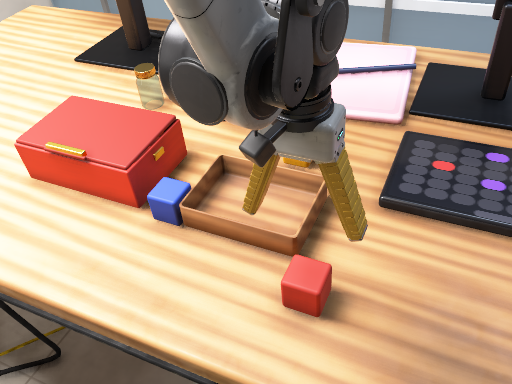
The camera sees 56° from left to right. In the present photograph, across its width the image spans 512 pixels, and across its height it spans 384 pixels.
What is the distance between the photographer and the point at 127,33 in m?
1.370

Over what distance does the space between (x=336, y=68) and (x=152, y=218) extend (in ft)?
1.721

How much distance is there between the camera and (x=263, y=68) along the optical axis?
344 millimetres

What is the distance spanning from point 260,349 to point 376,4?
198.7cm

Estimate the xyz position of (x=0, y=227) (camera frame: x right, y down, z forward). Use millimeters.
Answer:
(-479, 67, 900)

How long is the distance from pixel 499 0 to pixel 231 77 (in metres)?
0.837

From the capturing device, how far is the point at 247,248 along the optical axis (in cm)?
80.8

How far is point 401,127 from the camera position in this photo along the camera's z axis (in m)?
1.028

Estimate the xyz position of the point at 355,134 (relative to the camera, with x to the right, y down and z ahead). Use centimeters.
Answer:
(21.2, -12.3, 102.3)

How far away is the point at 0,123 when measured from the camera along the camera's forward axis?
1.184 metres

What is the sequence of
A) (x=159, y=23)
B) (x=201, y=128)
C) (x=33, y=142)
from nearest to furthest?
(x=33, y=142) < (x=201, y=128) < (x=159, y=23)

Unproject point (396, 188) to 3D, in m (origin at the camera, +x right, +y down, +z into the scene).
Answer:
(0.248, -0.006, 0.849)

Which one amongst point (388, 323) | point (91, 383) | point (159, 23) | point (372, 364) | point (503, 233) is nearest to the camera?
point (372, 364)

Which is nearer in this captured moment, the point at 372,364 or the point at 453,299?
the point at 372,364

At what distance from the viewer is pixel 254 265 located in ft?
2.557

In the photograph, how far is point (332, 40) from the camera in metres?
0.422

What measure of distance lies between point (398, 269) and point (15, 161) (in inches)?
32.82

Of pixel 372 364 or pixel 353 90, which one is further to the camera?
pixel 353 90

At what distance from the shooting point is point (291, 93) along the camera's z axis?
349mm

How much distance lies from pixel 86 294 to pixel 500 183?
2.367ft

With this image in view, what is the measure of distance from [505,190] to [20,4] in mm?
3038

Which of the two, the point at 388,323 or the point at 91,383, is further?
the point at 91,383

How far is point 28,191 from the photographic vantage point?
3.195 feet
